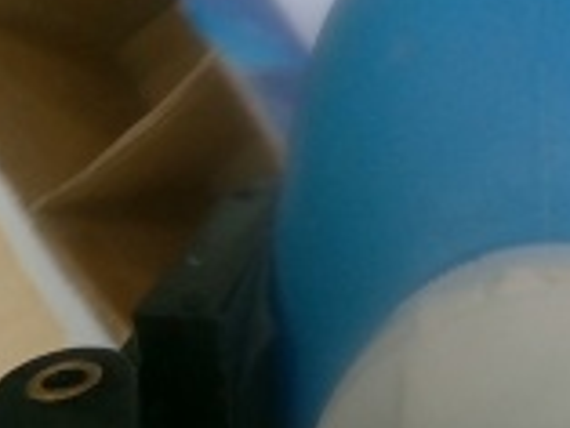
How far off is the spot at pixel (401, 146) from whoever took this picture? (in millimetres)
80
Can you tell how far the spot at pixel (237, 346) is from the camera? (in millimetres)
82
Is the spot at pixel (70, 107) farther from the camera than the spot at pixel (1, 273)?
No.
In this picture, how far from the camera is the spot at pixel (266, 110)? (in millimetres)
299
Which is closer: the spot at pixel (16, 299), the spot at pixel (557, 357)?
spot at pixel (557, 357)
